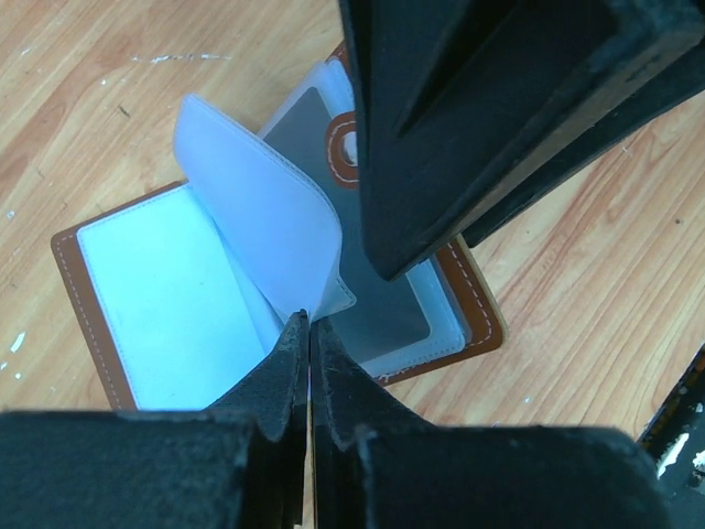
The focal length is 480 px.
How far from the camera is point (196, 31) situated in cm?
20.3

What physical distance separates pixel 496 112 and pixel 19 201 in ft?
0.662

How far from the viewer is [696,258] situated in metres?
0.190

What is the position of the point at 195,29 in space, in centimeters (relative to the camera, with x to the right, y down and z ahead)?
(-6.9, -10.3, 20.3)

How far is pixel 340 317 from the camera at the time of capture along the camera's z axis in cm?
14.7

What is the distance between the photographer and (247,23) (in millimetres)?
203

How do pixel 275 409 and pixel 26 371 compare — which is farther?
pixel 26 371

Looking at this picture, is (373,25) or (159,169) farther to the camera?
(159,169)

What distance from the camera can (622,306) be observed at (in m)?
0.187

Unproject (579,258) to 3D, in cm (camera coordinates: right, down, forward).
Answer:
(8.7, -0.2, 19.0)

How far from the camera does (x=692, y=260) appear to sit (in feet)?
0.624

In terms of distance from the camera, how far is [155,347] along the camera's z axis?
0.180 m

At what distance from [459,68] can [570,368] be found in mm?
144

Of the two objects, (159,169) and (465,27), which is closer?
(465,27)

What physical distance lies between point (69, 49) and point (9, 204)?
0.242ft

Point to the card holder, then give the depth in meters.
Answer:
[121, 303], 0.183 meters

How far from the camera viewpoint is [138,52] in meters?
0.201

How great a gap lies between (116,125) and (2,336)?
9.9 cm
